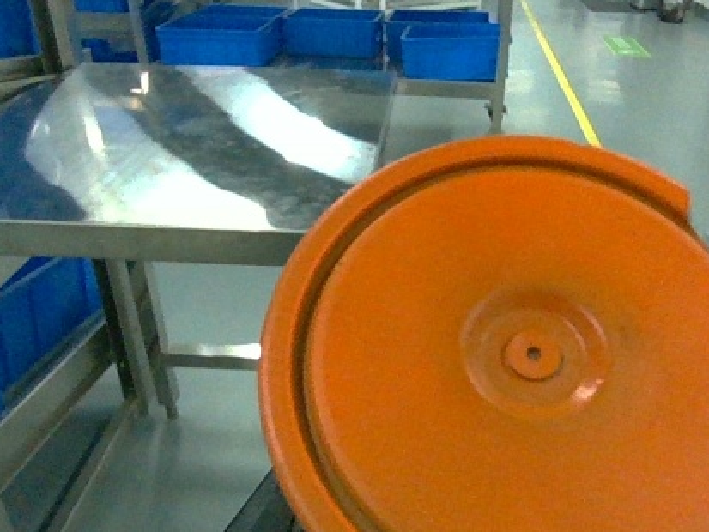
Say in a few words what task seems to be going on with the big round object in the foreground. handling an orange bucket or its lid
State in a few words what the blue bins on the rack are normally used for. storing and carrying items
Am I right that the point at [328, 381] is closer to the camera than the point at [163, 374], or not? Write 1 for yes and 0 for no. 1
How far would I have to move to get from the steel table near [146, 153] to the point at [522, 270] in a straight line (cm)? About 82.6 cm apart.
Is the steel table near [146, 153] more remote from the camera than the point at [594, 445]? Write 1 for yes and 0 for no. 1
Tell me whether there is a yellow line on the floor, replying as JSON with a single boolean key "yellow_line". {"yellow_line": true}
